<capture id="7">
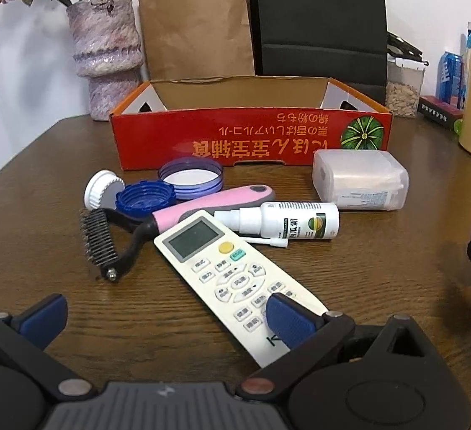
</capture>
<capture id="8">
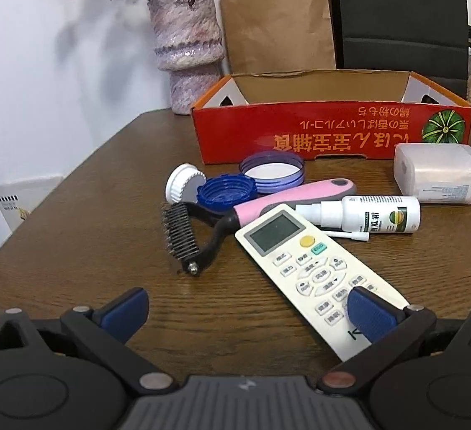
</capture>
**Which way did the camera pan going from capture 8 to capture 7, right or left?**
right

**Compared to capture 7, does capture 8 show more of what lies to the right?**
no

